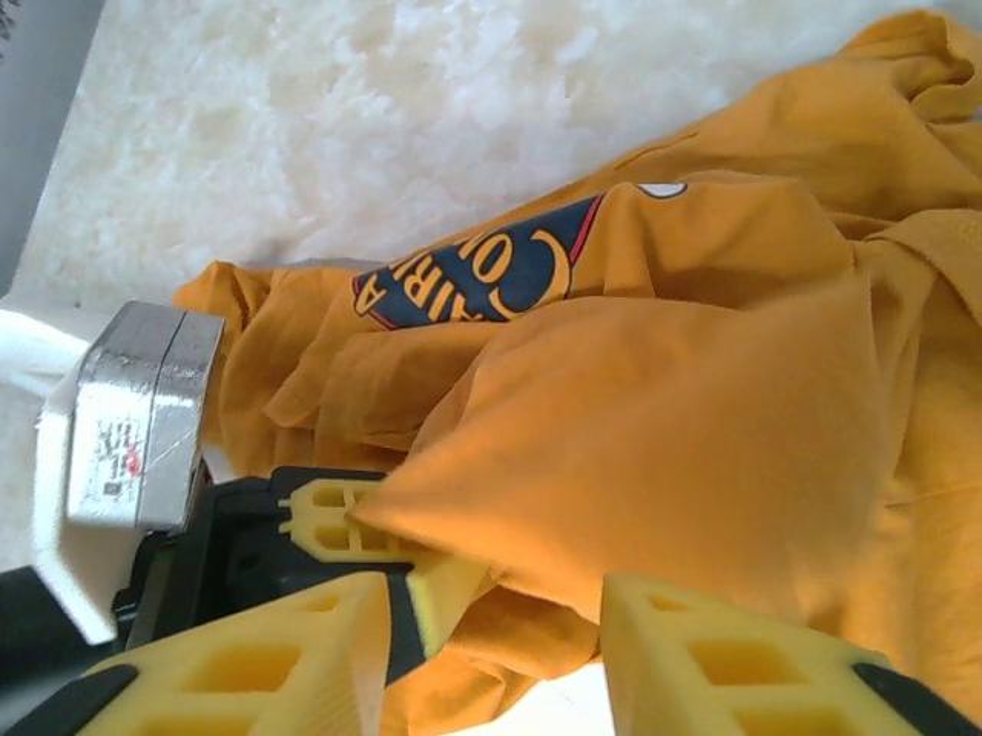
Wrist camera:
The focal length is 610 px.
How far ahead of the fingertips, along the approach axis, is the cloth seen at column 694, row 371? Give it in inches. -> 4 in
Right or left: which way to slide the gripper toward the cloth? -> right
